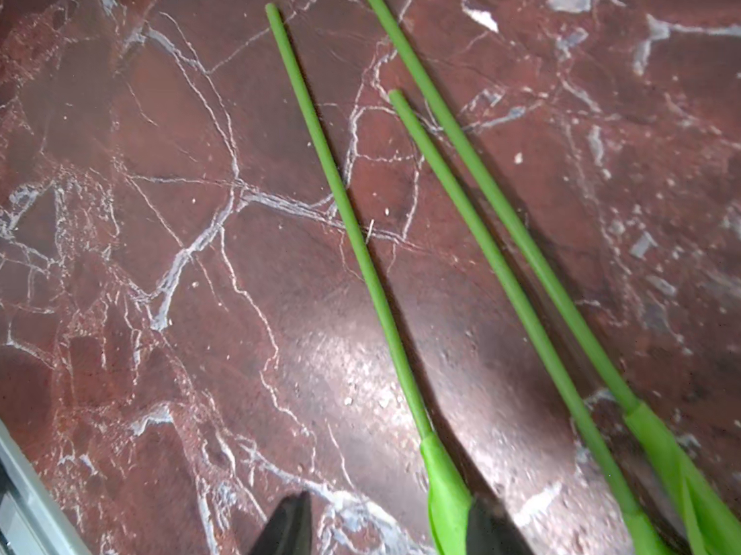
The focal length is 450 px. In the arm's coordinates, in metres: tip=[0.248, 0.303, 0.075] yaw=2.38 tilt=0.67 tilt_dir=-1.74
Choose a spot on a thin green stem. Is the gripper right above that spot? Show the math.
Thin green stem: pixel (274, 13)
Going straight down, the gripper lands at: (461, 434)
Gap right in the image ≈ -0.076 m
Gap up in the image ≈ 0.153 m
Image right, in the arm's axes = (cos(yaw), sin(yaw)) = (cos(2.38), sin(2.38)) = (-0.724, 0.690)
Image up, in the arm's axes = (-sin(yaw), cos(yaw)) = (-0.690, -0.724)
Move = gap right × image right + gap up × image up = -0.076 × (-0.724, 0.690) + 0.153 × (-0.690, -0.724) = (-0.051, -0.163) m
Goal = tip + move = (0.248, 0.303) + (-0.051, -0.163) = (0.197, 0.140) m
Distance to move = √((-0.051)² + (-0.163)²) = 0.171 m
Lined up (within 0.02 m)? 0.171 ≥ 0.02, so no
